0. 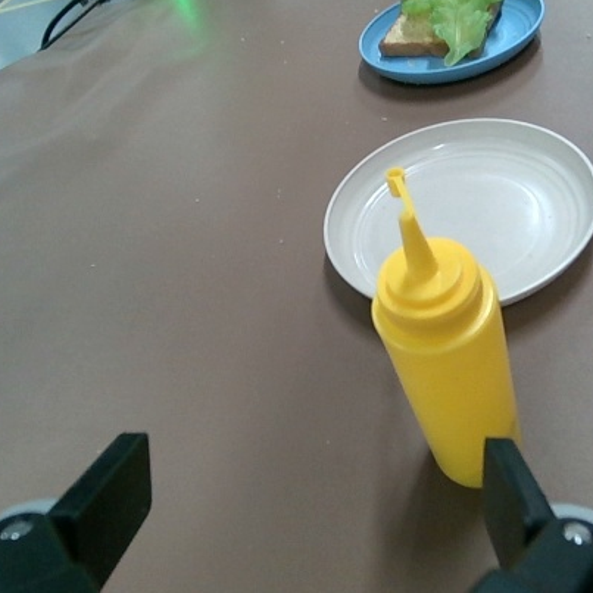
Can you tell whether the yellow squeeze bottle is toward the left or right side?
right
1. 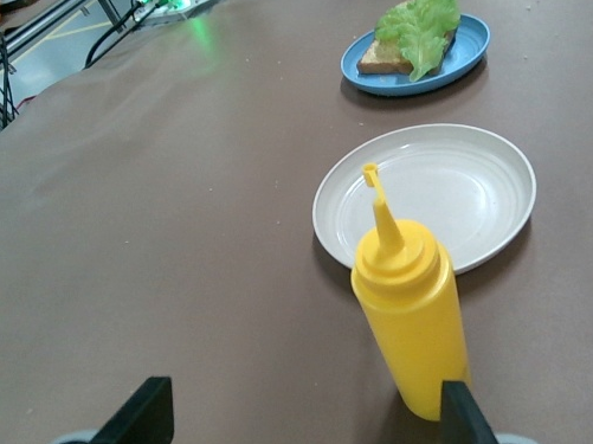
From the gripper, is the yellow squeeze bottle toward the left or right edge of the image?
right
